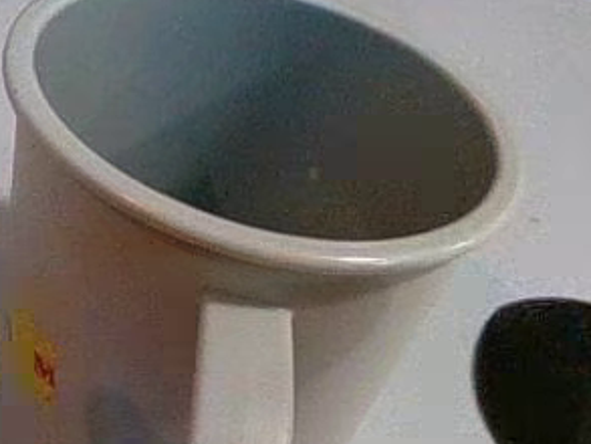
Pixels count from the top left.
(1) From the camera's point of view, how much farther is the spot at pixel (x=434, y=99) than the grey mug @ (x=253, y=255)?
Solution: 5 centimeters
